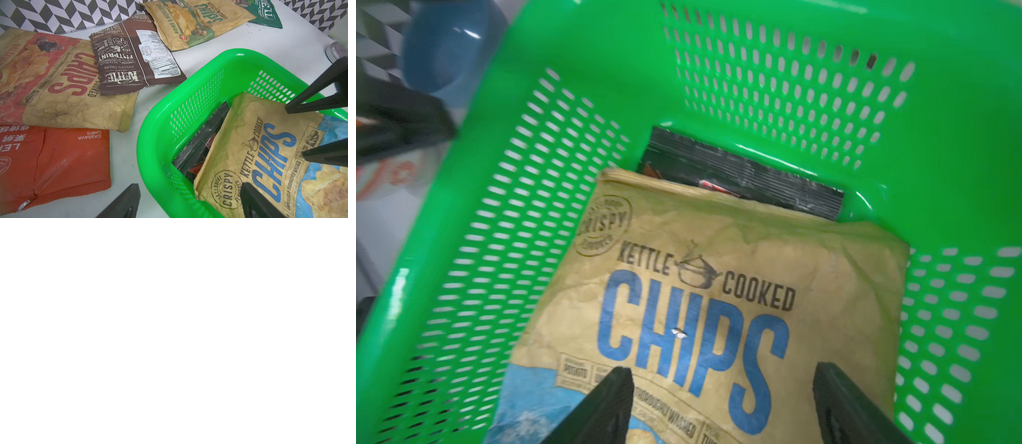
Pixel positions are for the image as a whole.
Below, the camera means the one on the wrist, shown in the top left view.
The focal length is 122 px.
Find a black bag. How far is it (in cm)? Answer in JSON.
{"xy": [203, 143], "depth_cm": 22.6}
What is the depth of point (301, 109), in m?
0.177
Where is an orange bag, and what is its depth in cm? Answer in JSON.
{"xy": [56, 160], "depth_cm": 17.1}
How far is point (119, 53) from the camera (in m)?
0.246
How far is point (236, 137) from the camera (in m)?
0.189
